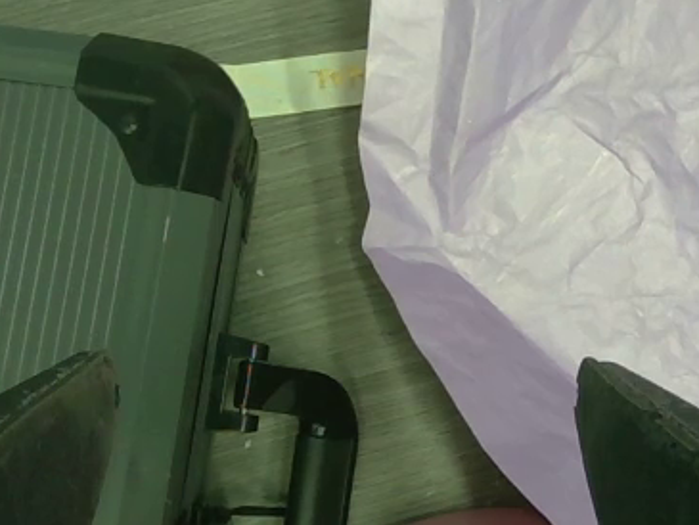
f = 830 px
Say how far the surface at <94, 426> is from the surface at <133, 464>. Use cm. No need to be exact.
approximately 12 cm

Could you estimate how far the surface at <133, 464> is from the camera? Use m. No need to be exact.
approximately 0.25 m

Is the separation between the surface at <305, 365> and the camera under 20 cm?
no

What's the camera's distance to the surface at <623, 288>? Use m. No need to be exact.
approximately 0.36 m

